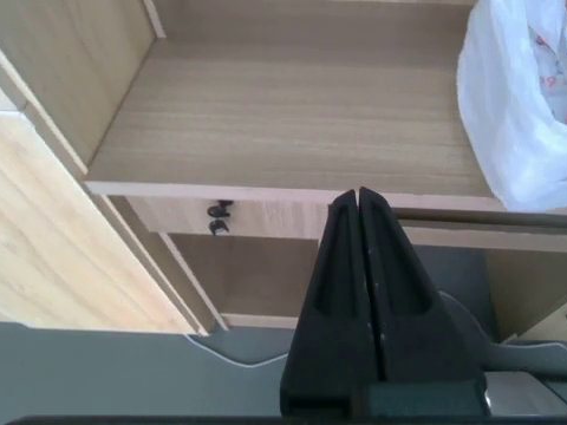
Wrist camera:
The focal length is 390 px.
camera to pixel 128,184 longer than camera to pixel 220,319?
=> no
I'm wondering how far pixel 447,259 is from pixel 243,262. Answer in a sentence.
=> The vector from pixel 243,262 to pixel 447,259 has a length of 62.9 centimeters.
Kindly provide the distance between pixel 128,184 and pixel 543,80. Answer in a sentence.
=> Taking depth into account, pixel 128,184 and pixel 543,80 are 63.7 centimeters apart.
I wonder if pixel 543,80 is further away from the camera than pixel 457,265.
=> no
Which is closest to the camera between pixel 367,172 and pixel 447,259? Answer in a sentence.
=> Comparing pixel 367,172 with pixel 447,259, the nearer to the camera is pixel 367,172.
